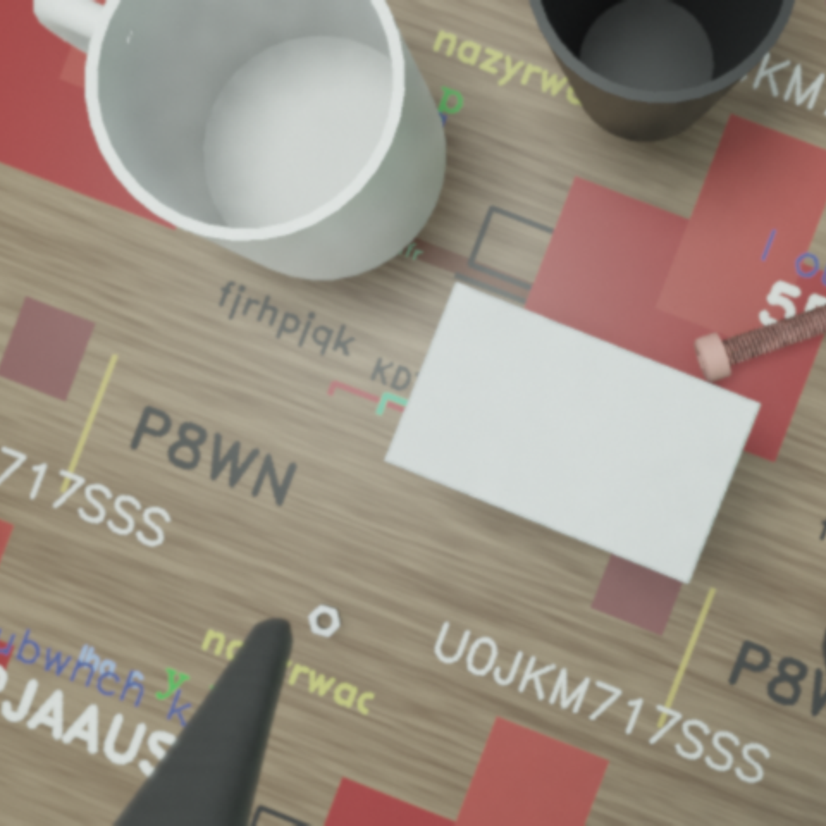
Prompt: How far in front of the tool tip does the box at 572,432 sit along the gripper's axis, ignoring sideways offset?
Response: Something like 0.162 m.

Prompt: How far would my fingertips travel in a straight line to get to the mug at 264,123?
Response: Distance is 0.323 m.

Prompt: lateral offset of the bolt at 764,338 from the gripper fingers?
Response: That's 0.068 m to the right.

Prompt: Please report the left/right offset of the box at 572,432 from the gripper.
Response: My estimate is 0.002 m to the right.

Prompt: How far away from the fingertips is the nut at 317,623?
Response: 0.297 m from the fingertips.

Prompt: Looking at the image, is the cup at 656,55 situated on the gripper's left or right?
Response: Right.

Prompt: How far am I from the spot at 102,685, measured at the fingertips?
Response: 0.336 m, roughly.

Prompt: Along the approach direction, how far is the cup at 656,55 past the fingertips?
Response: 0.309 m in the pointing direction.

